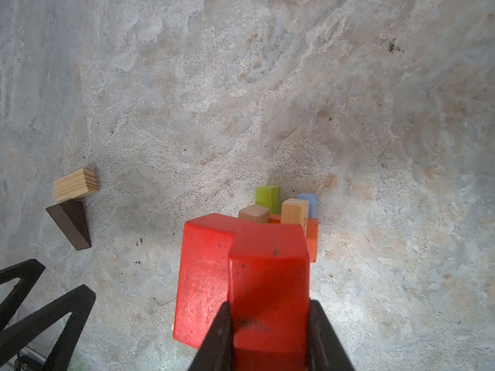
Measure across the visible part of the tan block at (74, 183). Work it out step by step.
True span ≈ 3.2 cm
Edge pixels: (70, 173), (80, 197)
Span in pixels = sqrt((80 - 70)^2 + (197 - 173)^2) = 26 px
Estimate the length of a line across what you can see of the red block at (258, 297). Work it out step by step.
True span ≈ 2.9 cm
Edge pixels: (228, 297), (309, 297)
Span in pixels = 309 - 228 = 81 px
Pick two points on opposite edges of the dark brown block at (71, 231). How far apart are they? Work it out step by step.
True span ≈ 6.5 cm
Edge pixels: (63, 202), (76, 249)
Span in pixels = sqrt((76 - 63)^2 + (249 - 202)^2) = 49 px
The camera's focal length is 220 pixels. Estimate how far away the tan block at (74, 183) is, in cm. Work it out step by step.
Depth = focal length * true span / span in pixels = 220 * 3.2 / 26 = 27.1 cm
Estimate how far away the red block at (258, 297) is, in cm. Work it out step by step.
Depth = focal length * true span / span in pixels = 220 * 2.9 / 81 = 7.9 cm
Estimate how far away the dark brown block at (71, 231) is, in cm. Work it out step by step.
Depth = focal length * true span / span in pixels = 220 * 6.5 / 49 = 29.2 cm
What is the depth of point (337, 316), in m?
0.210
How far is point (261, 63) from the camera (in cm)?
22.0
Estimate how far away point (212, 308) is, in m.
0.109
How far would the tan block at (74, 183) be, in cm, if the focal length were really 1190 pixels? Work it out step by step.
Depth = focal length * true span / span in pixels = 1190 * 3.2 / 26 = 146.5 cm
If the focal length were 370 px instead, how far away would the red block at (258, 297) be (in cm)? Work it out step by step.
Depth = focal length * true span / span in pixels = 370 * 2.9 / 81 = 13.2 cm
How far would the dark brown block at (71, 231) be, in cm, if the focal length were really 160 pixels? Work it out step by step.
Depth = focal length * true span / span in pixels = 160 * 6.5 / 49 = 21.2 cm
